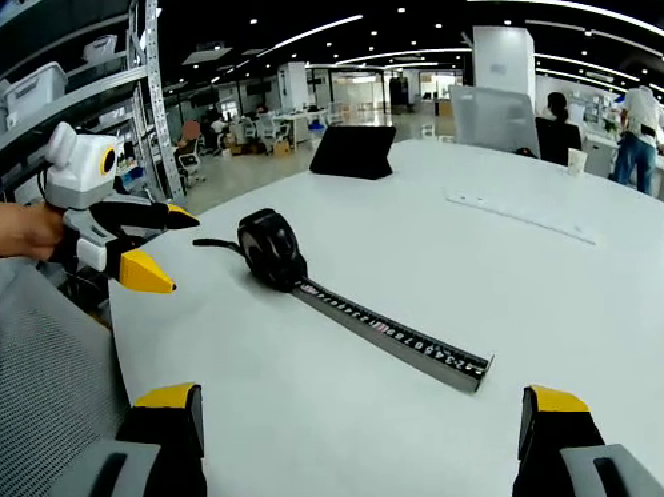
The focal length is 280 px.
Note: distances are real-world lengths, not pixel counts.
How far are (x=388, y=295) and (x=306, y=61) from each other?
21.244 ft

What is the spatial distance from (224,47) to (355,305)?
18.767 ft

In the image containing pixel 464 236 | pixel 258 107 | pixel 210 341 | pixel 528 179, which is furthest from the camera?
pixel 258 107

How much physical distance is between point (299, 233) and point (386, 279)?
0.676 feet

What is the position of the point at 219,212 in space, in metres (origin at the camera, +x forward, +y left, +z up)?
(0.688, 0.294, 0.092)

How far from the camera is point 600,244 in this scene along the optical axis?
31.1cm

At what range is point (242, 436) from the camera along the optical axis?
18.8cm

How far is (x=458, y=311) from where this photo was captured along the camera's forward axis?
270 mm

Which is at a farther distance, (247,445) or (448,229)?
(448,229)

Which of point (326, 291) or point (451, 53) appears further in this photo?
point (451, 53)

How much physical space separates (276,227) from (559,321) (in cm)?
33.8

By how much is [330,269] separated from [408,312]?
0.132 m

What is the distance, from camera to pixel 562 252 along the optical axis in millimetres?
316

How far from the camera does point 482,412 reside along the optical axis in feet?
0.554

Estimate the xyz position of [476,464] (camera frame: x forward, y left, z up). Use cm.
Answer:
(13.3, -9.4, -15.1)

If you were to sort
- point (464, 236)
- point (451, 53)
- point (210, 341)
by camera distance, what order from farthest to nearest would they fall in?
point (451, 53) > point (464, 236) > point (210, 341)

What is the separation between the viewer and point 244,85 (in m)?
5.541

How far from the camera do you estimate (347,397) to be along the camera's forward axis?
21.1 centimetres

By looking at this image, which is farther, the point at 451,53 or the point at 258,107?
the point at 258,107

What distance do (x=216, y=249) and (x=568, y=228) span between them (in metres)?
0.646

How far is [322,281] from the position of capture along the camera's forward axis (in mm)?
360

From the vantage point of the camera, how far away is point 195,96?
527.5cm

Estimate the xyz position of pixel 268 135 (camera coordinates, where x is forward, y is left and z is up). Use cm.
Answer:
(486.1, 121.3, 208.7)
